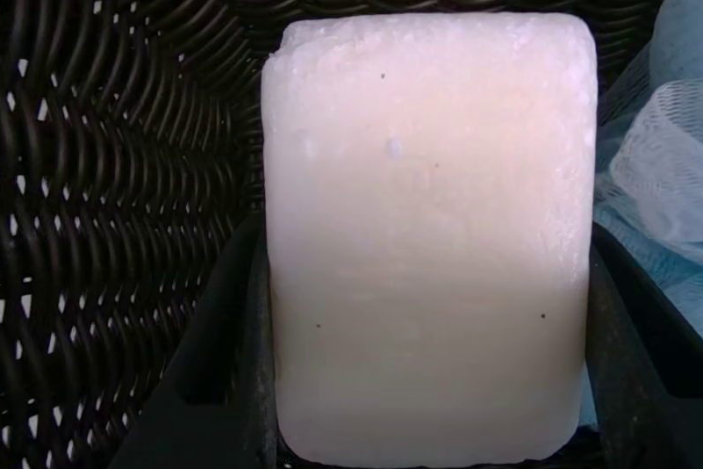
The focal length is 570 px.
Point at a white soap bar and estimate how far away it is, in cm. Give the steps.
Pixel: (429, 238)
Opposite edges: (429, 14), (429, 465)
Apparent size = 465 - 14 = 451 px
True size ~ 8.8 cm
Depth = focal length * true size / apparent size = 570 * 8.8 / 451 = 11.1 cm
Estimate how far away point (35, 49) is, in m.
0.113
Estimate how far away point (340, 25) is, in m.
0.105
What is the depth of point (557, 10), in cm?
15.9
